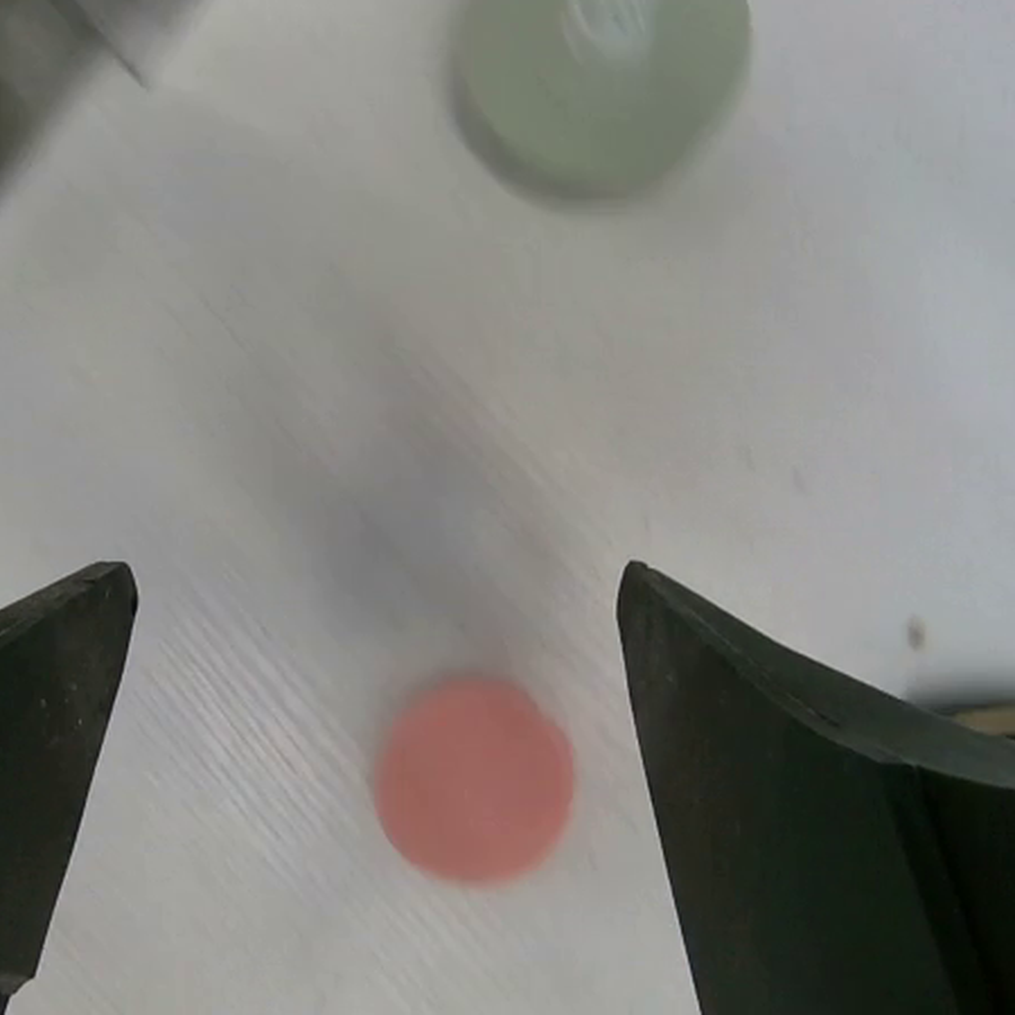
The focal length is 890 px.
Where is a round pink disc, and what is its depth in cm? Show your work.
Pixel: (472, 777)
Endpoints: (383, 749), (570, 811)
Span in pixels = √((570 - 383)² + (811 - 749)²) = 197 px
True span ≈ 5.5 cm
Distance from the camera = focal length · true span / span in pixels = 890 · 5.5 / 197 = 24.8 cm
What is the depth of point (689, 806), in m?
0.111
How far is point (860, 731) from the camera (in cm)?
7.9
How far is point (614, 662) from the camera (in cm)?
24.3
